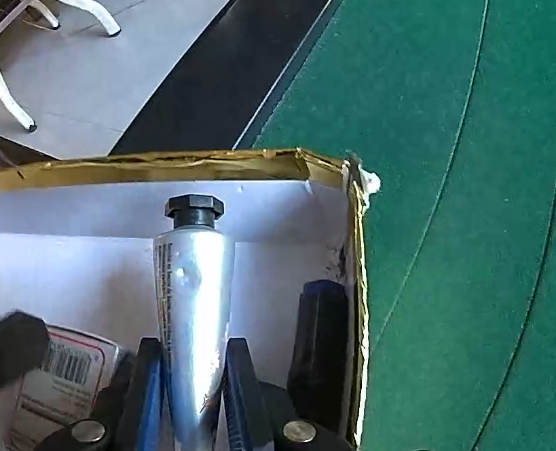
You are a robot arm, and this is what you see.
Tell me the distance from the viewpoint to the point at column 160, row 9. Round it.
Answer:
1.56 m.
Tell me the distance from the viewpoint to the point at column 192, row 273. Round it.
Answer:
0.11 m.
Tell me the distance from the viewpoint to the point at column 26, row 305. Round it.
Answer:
0.16 m.
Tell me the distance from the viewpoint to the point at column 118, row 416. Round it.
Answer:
0.08 m.
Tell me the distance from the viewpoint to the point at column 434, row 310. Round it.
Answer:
0.14 m.
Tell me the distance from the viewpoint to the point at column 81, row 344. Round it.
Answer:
0.11 m.
